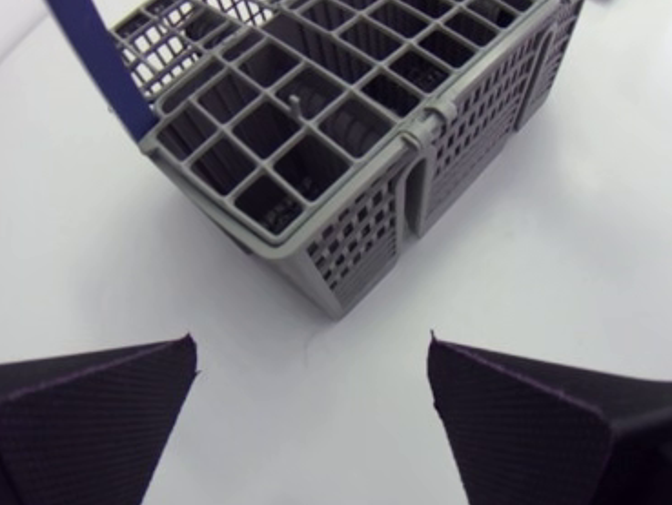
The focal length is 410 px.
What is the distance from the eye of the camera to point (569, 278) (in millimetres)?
206

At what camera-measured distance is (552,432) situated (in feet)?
0.163

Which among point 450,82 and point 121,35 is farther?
point 121,35

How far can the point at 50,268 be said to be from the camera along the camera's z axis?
0.254 metres

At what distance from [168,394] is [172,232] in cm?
17.7

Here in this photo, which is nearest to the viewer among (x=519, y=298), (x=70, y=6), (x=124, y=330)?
(x=70, y=6)

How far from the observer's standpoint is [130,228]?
253mm

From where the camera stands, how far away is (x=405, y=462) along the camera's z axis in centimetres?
18.7

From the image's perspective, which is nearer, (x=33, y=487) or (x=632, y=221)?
(x=33, y=487)

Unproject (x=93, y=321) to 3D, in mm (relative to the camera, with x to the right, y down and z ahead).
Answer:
(-158, 46, 234)

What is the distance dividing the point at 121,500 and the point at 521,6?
7.81 inches

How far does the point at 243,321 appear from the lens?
0.222 metres

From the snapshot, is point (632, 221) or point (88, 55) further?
point (632, 221)

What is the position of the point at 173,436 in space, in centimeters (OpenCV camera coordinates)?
(-9.1, 10.5, 20.5)

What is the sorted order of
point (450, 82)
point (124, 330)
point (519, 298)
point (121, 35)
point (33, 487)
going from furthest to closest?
point (124, 330) → point (519, 298) → point (121, 35) → point (450, 82) → point (33, 487)

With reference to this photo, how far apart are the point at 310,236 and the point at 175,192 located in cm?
18.3

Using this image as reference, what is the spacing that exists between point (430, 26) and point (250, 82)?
0.064 meters

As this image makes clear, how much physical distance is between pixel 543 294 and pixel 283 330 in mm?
144

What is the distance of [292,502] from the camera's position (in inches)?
7.35

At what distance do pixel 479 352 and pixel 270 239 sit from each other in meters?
0.058

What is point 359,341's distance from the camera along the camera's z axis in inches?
8.30

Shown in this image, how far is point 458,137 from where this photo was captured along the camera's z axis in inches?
6.02

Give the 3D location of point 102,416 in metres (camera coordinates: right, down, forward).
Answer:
(-0.041, 0.029, 0.061)
